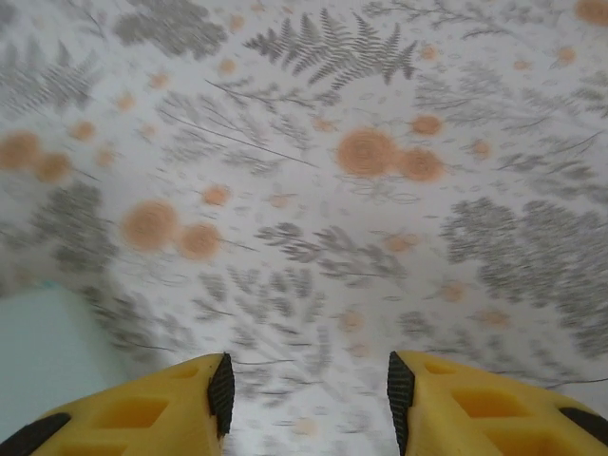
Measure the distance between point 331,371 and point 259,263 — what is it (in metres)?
0.085

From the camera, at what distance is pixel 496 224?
0.851 feet

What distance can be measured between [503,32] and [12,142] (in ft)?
1.456

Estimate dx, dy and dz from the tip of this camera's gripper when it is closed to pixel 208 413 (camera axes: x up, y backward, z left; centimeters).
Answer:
(0.0, 2.3, 2.0)

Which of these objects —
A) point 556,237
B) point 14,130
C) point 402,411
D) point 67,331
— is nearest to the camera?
point 402,411

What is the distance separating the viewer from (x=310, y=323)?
0.239m

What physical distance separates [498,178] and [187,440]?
0.914 feet

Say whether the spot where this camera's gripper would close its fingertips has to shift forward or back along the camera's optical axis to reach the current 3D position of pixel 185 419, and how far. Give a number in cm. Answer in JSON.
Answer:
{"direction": "back", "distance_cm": 3.3}

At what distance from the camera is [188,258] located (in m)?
0.261

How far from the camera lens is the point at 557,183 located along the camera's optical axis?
27.0cm

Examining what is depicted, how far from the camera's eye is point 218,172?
0.949 ft

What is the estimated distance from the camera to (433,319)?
0.773 feet

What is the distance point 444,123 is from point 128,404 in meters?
0.294

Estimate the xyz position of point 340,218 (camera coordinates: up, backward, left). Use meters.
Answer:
(0.006, -0.268, -0.024)

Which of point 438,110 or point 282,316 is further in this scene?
point 438,110

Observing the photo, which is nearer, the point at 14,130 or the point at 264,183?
the point at 264,183

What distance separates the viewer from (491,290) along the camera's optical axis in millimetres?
241

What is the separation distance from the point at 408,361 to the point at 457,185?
0.721 ft

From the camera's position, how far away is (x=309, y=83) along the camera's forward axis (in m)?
0.322

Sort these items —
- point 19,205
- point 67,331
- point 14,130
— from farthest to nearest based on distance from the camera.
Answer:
1. point 14,130
2. point 19,205
3. point 67,331

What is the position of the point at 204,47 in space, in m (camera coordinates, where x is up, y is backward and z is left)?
(0.169, -0.347, 0.096)

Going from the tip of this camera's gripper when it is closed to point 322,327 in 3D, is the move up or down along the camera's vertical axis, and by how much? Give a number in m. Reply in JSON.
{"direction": "down", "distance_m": 0.028}

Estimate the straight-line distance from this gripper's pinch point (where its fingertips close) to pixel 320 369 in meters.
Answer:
0.144

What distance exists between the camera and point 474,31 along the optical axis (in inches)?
13.27

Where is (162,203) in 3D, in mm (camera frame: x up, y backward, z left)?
(18, -281, 109)

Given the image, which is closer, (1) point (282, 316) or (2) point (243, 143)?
(1) point (282, 316)

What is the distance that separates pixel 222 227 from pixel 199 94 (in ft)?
0.433
